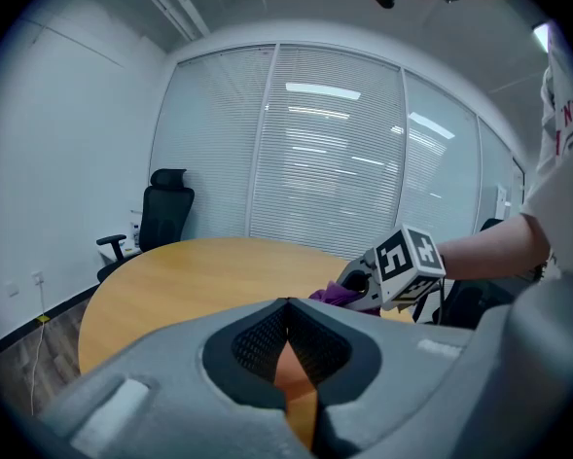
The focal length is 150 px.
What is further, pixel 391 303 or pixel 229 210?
pixel 229 210

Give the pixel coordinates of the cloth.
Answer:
(331,296)

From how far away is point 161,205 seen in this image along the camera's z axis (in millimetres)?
983

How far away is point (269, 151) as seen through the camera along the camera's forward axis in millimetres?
993

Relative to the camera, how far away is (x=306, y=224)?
1.076 metres

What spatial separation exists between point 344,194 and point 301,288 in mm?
792

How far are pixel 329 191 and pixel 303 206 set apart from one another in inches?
8.73

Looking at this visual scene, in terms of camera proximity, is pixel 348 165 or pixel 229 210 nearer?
pixel 348 165

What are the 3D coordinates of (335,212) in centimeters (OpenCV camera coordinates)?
(35.6, -12.5, 103.9)

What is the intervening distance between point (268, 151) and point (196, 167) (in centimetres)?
63.0

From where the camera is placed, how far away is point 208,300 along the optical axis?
343 millimetres

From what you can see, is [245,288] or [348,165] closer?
[245,288]

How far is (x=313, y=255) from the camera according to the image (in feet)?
2.621

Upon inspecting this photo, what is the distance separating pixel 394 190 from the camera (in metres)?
0.958

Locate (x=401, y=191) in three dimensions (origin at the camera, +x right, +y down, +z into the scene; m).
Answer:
(0.892, -0.297, 0.947)

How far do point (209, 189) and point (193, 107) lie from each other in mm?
807

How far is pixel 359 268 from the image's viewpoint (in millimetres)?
244

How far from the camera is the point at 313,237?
3.581 feet
